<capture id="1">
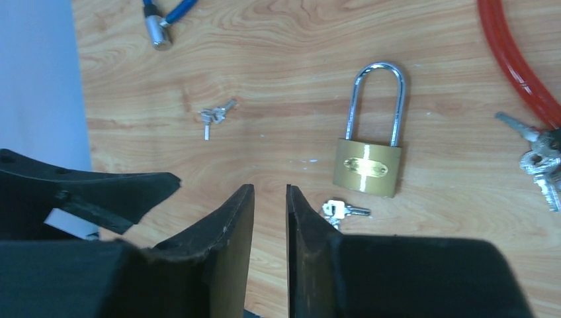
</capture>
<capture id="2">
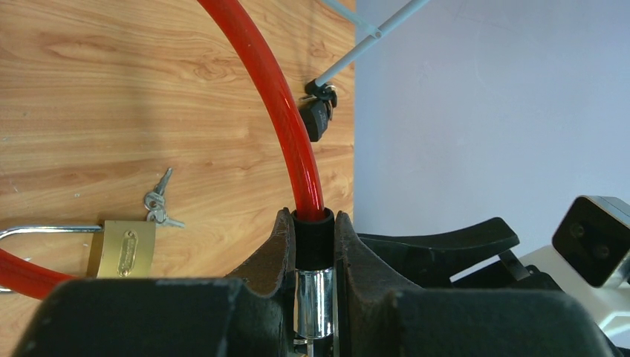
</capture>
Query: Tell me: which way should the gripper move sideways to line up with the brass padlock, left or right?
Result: left
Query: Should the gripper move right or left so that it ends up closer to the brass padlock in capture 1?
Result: right
